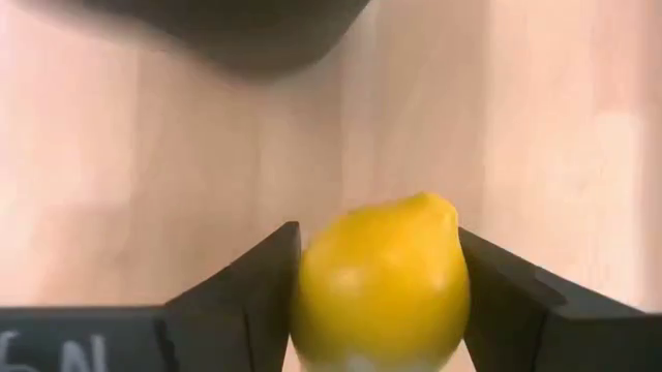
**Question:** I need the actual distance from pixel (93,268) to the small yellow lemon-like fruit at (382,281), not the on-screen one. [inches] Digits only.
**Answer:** 4.6

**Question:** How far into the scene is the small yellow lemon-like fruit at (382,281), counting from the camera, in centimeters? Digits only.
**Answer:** 7.1

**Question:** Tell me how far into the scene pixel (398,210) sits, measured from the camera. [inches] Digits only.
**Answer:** 3.3

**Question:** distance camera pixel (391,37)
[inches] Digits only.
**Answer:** 5.7

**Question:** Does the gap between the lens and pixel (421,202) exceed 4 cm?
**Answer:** yes

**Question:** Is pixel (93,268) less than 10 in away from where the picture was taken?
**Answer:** yes

